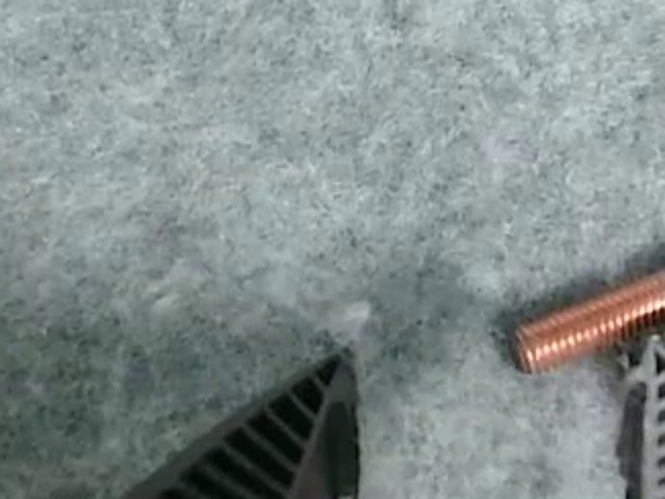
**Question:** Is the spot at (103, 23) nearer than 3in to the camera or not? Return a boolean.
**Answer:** False

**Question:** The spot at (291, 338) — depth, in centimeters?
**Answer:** Estimated at 16.1cm.

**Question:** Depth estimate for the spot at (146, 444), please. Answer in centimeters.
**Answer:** 15.5cm, roughly.

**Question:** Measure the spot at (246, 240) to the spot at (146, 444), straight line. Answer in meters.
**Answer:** roughly 0.038m

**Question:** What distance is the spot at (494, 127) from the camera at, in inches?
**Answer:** The camera is 6.8in from the spot at (494, 127).

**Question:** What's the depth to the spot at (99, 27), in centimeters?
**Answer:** The spot at (99, 27) sits about 17.8cm away.

